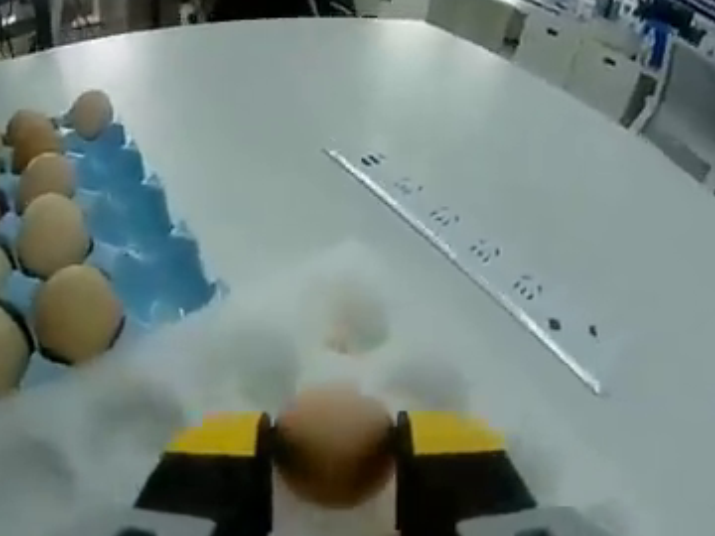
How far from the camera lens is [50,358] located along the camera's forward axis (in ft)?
0.450

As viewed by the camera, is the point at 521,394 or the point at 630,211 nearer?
the point at 521,394

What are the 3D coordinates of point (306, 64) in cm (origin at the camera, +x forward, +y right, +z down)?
(49.9, -6.5, -26.7)

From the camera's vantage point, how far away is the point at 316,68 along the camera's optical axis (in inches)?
19.39

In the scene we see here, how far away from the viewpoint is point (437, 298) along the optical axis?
0.250 meters

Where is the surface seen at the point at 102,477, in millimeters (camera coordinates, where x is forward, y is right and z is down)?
(113, -87, 77)

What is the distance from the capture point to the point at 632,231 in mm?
361

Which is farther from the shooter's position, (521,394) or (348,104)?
(348,104)

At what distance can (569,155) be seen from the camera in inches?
17.95

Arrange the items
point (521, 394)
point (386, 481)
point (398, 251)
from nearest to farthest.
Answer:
point (386, 481) → point (521, 394) → point (398, 251)

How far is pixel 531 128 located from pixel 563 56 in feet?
6.648

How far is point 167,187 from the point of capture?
0.271 m

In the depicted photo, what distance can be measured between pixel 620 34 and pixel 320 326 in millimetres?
2512

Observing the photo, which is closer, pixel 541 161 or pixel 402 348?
pixel 402 348

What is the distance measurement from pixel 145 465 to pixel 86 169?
19.1 cm

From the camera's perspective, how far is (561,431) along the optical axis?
19.5 centimetres

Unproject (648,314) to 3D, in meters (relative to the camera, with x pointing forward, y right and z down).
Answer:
(0.275, 0.233, 0.045)

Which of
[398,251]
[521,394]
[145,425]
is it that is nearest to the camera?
[145,425]

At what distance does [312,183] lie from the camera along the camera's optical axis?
30.7 centimetres

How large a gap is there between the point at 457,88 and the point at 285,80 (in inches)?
9.98

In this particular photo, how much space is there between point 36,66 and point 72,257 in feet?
1.479

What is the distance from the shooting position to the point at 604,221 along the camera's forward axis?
1.184 feet

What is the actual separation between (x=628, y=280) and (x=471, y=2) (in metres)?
3.241
